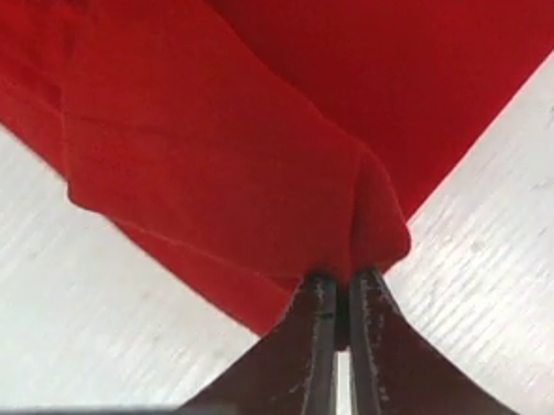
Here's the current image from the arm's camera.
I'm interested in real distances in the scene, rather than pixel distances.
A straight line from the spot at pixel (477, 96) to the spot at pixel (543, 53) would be 2.9 centimeters long.
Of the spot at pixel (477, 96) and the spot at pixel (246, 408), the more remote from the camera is the spot at pixel (477, 96).
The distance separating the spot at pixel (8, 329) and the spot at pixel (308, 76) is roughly 14.9 centimeters.
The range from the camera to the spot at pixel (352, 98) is 27.5 centimeters.
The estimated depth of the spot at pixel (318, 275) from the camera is 13.8 centimeters.
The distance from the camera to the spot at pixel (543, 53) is 26.2 centimeters.
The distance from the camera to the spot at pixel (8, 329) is 29.1 centimeters.
